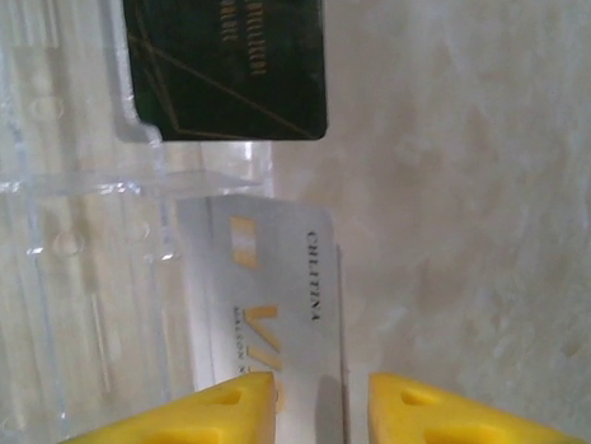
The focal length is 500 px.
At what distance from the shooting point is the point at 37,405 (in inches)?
7.46

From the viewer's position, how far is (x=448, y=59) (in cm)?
23.2

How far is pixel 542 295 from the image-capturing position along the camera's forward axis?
0.29 m

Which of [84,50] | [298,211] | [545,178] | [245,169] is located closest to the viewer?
[298,211]

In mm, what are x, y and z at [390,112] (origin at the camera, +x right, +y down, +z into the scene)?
(43, -50, 225)

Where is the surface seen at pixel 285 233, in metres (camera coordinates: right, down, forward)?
(-0.002, 0.002, 0.099)

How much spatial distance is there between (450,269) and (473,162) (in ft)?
0.18

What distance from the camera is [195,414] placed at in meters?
0.07

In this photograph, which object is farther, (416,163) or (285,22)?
(416,163)

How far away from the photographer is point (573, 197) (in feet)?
0.94

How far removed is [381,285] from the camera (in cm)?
24.2

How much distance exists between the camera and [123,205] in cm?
18.8

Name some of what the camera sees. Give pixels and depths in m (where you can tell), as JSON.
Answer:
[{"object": "black credit card", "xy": [225, 13], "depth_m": 0.096}, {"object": "silvery-white credit card", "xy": [276, 281], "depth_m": 0.103}, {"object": "clear plastic organizer", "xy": [17, 218]}]

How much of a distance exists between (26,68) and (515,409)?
0.31 m

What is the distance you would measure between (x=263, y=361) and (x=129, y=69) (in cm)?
6.9

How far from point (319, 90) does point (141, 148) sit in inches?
4.41

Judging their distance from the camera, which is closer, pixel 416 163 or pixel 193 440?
pixel 193 440

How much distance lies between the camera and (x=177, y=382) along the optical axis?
209 mm
